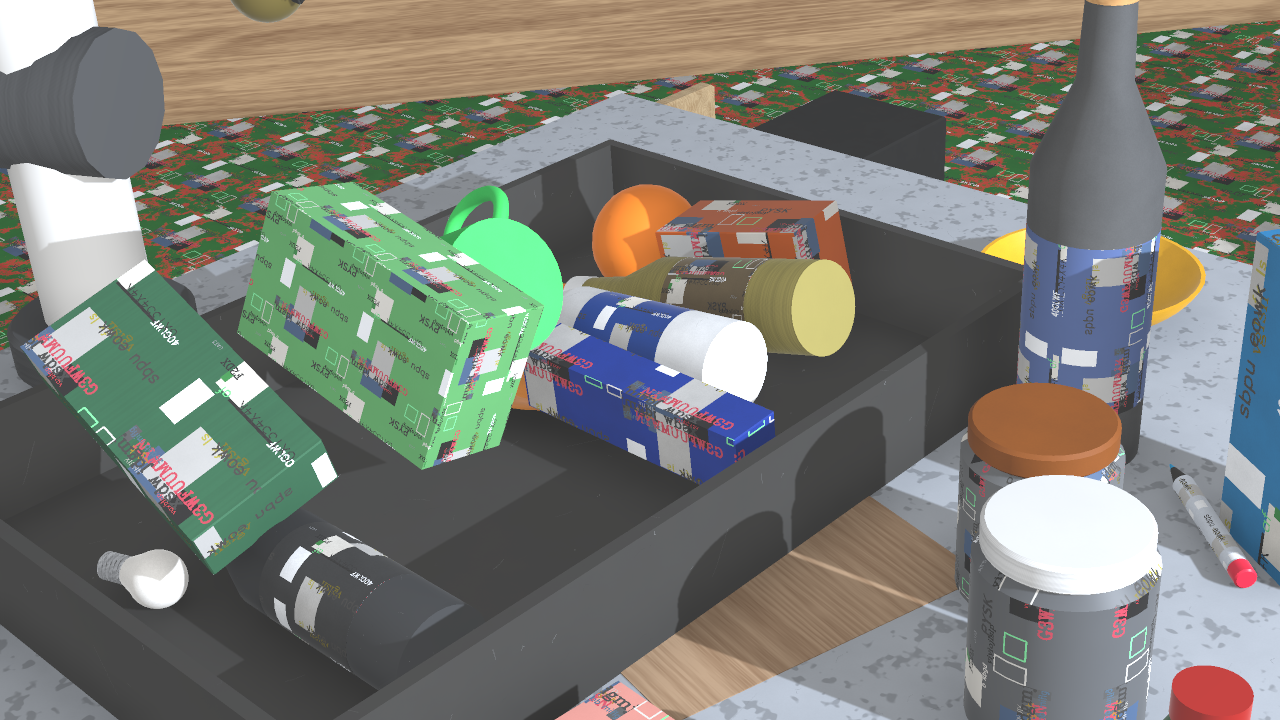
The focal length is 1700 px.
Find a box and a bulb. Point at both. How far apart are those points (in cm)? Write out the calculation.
Box: at (181, 414), depth ~ 91.3 cm
Bulb: at (147, 576), depth ~ 93.4 cm
Difference across the image ~ 9.3 cm
Depth difference = 93.4 - 91.3 = 2.1 cm
Straight-line distance = sqrt(difference across the image**2 + depth difference**2) = sqrt(9.3**2 + 2.1**2) = 9.5 cm
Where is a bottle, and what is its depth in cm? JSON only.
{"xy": [751, 295], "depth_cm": 105.3}
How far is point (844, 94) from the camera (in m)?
3.448
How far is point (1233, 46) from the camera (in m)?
4.290
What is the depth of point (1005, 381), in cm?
110.3
